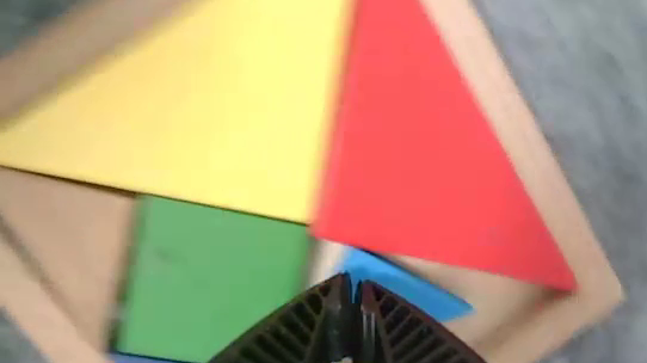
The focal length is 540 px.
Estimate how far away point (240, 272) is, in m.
0.121
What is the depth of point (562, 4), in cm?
13.6
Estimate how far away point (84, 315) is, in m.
0.117
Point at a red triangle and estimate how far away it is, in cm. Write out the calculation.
Pixel: (418, 172)
Edges: (321, 191), (478, 105)
Size in the image = √((478 - 321)² + (191 - 105)²) = 179 px
True size ≈ 4.2 cm
Distance from the camera = focal length × true size / size in the image = 540 × 4.2 / 179 = 12.7 cm
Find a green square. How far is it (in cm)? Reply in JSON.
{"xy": [209, 281], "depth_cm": 12.0}
